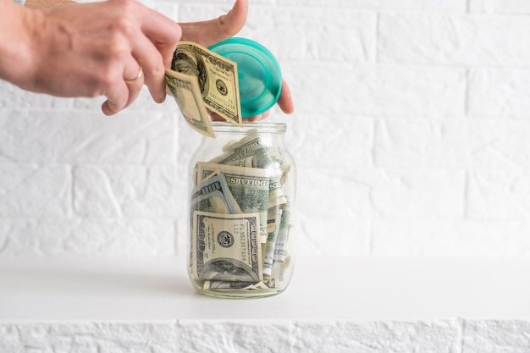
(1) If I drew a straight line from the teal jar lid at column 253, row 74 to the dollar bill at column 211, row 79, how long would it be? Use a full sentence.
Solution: distance from the teal jar lid at column 253, row 74 to the dollar bill at column 211, row 79 is roughly 0.067 m
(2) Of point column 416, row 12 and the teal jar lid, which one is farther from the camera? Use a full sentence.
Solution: Comparing the teal jar lid with point column 416, row 12, the object at greater depth is point column 416, row 12.
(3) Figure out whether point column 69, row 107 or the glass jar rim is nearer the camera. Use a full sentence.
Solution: Of point column 69, row 107 and the glass jar rim, the one nearer the lens is the glass jar rim.
